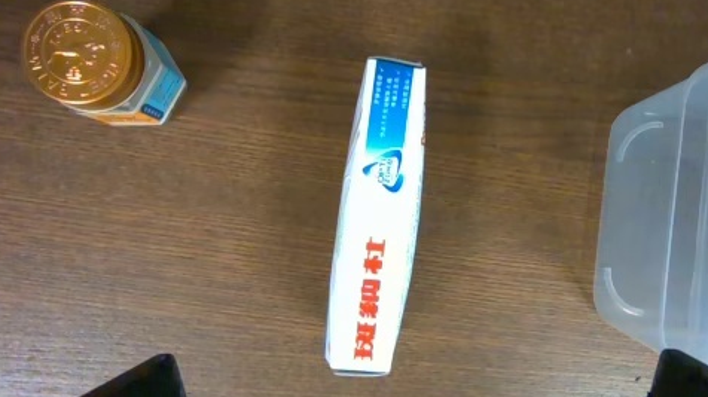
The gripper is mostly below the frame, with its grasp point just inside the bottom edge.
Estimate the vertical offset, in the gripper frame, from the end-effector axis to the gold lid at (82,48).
Moving 48 millimeters up aligns it.
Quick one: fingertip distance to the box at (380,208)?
The box at (380,208) is 99 millimeters away.
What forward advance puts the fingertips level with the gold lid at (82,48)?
About 111 millimeters along the axis.
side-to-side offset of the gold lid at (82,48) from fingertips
I'd say 123 millimeters left.
